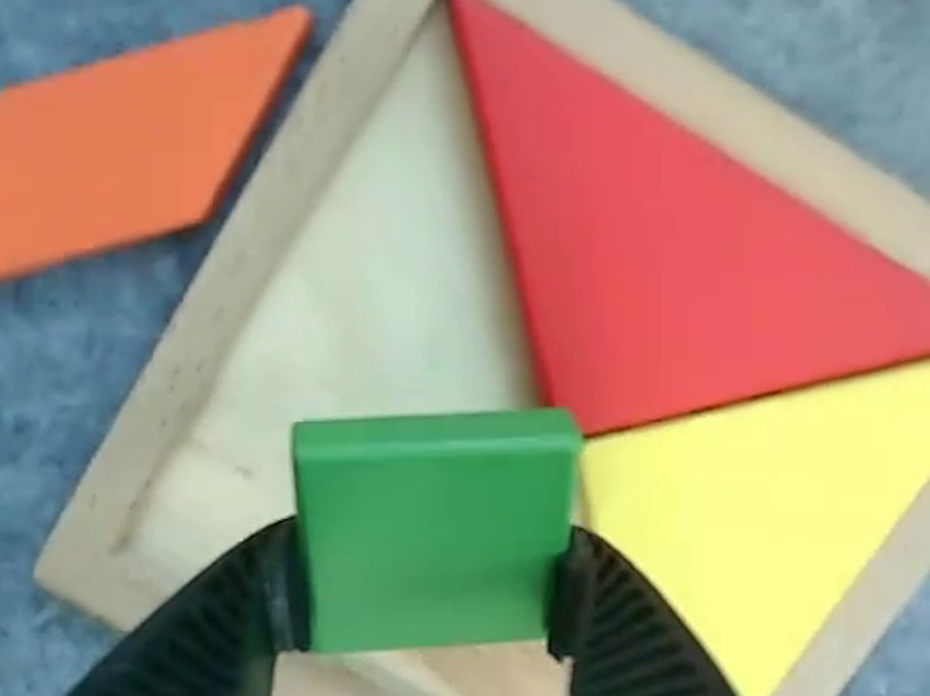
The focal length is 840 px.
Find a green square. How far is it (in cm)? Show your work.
Position in the image: (432, 517)
Endpoints: (303, 538), (568, 523)
Span in pixels = sqrt((568 - 303)^2 + (538 - 523)^2) = 265 px
Physical span: about 3.4 cm
Distance from the camera = focal length * physical span / span in pixels = 840 * 3.4 / 265 = 10.8 cm
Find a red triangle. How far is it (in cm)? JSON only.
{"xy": [684, 288], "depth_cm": 12.8}
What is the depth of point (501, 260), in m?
0.13
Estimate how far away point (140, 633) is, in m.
0.10
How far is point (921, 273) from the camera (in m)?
0.13
